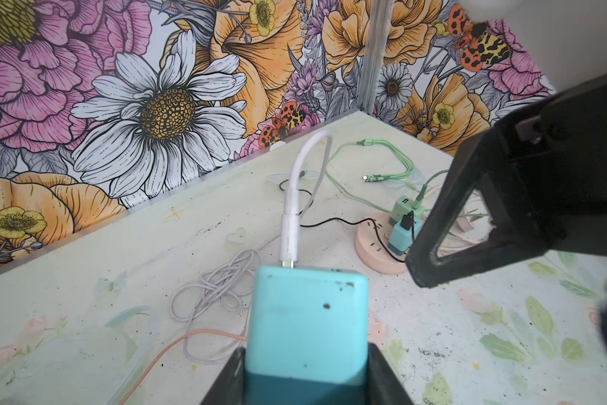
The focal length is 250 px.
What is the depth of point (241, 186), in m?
0.53
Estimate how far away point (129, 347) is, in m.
0.33
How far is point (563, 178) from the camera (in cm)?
11.6
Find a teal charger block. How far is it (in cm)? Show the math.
Pixel: (305, 364)
Edge pixels: (247, 340), (367, 348)
Span in the image = √((367 − 247)² + (348 − 340)²) = 120 px
Real span ≈ 4.0 cm
Depth = focal length × real span ÷ span in the image = 250 × 4.0 ÷ 120 = 8.3 cm
